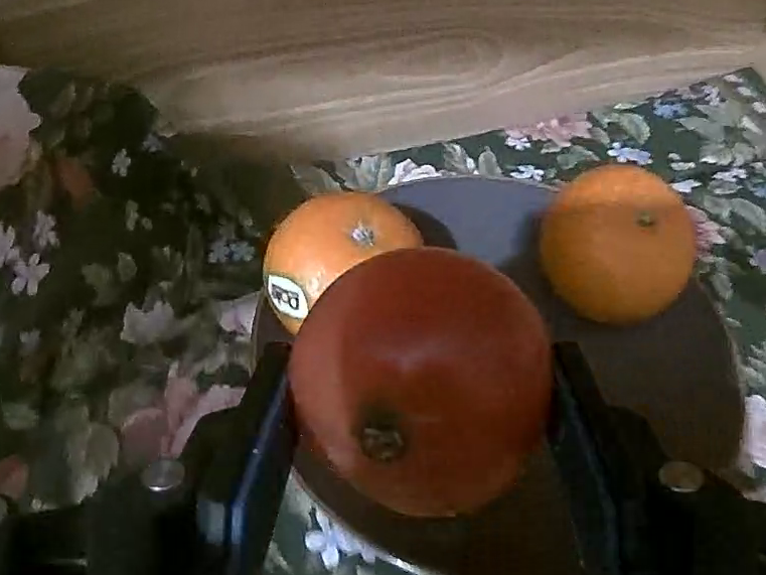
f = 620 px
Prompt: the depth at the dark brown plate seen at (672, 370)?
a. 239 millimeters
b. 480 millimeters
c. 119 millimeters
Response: a.

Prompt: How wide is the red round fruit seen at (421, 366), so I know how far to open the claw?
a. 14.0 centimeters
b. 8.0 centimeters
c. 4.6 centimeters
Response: c.

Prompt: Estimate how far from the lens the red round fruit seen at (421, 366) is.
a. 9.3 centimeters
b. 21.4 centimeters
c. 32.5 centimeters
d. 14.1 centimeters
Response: a.

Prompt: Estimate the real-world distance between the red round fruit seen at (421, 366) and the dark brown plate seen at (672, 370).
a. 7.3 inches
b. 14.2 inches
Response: a.

